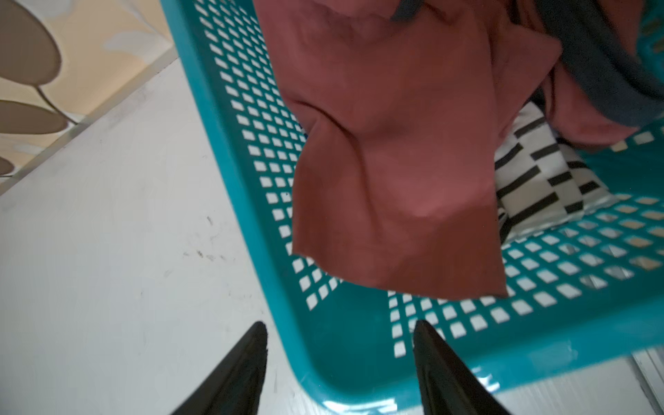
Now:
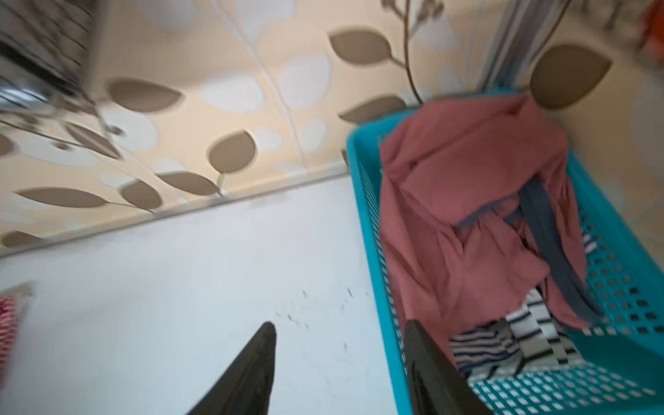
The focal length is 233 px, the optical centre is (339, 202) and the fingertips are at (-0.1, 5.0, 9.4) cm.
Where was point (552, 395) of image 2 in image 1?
[558, 268]
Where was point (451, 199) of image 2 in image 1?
out of view
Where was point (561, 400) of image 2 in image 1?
[575, 277]
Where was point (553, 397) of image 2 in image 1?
[559, 272]
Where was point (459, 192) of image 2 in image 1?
out of view
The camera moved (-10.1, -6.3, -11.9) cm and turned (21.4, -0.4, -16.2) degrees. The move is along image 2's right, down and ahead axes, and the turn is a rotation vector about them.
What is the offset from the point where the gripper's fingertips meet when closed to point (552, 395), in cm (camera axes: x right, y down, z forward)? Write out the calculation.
Same point in image 1: (558, 268)
Lens distortion: small, but non-square pixels can throw off triangulation
Depth ≈ 21.4 cm
Right of the camera ≈ 19.7 cm
Down from the camera ≈ 16.7 cm
From the fingertips = (right, down, depth) - fingertips = (19.7, 16.7, 21.4) - (-0.1, 5.0, 9.4) = (19.8, 11.7, 12.0) cm
Between the fingers? no
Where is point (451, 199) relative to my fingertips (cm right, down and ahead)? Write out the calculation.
Same point in image 1: out of view, so can't triangulate
Depth ≈ 28.6 cm
Right of the camera = (x - centre x) * depth / focal length = (451 - 339) * 28.6 / 233 = 13.7 cm
Down from the camera = (y - centre y) * depth / focal length = (199 - 202) * 28.6 / 233 = -0.4 cm
From the fingertips = (right, down, depth) - fingertips = (13.7, -0.4, 28.6) - (-0.1, 5.0, 9.4) = (13.8, -5.4, 19.2) cm
Between the fingers? no
